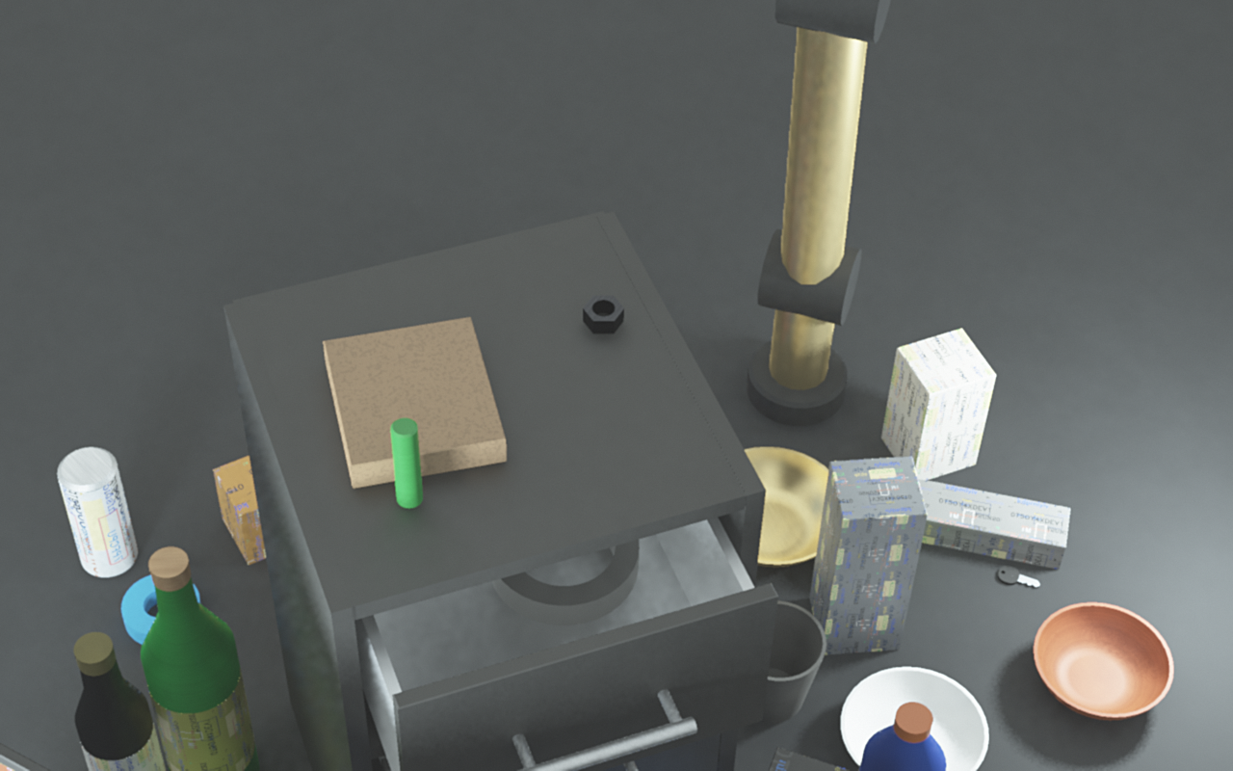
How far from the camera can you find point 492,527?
1.363 metres

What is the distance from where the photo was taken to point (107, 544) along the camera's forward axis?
6.298ft

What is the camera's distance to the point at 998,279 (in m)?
2.257

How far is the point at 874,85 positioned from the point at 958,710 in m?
0.895

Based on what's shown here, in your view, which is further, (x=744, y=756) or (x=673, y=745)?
(x=744, y=756)

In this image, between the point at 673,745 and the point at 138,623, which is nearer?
the point at 673,745

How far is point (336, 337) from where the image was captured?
4.845 ft

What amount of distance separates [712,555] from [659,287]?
831 millimetres

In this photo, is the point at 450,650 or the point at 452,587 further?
the point at 450,650

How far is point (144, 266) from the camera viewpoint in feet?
7.358

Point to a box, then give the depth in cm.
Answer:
[416,389], 141.3 cm

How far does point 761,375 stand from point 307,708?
0.636 m

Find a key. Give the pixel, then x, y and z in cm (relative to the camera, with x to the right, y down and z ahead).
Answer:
(1014, 577), at (38.0, 18.3, 197.7)

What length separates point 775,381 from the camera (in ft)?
6.890

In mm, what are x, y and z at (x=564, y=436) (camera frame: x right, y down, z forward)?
(-36, 35, 1419)

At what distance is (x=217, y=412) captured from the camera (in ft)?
6.899

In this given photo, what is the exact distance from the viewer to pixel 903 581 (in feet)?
6.047

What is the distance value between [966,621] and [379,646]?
76.8cm

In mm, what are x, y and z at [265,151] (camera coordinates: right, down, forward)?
(-402, -267, 2373)
